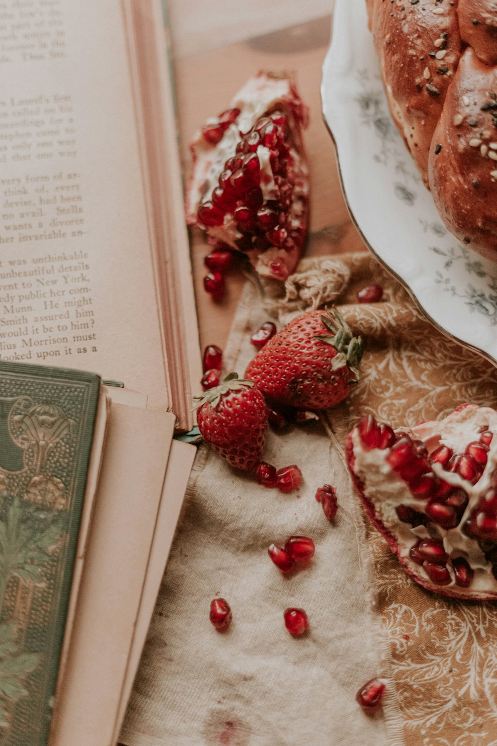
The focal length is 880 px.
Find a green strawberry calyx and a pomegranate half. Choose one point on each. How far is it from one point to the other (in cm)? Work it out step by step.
Green strawberry calyx: pixel (342, 343), depth ≈ 28.7 cm
Pomegranate half: pixel (253, 175), depth ≈ 29.5 cm
Offset in the image plane ≈ 6.4 cm
Depth offset = 29.5 − 28.7 = 0.8 cm
Distance = √(offset in the image plane² + depth offset²) = √(6.4² + 0.8²) = 6.4 cm
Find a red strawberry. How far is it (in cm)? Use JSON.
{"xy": [307, 362], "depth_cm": 28.5}
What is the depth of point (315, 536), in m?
0.29
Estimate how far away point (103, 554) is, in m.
0.27
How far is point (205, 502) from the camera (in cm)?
29.2
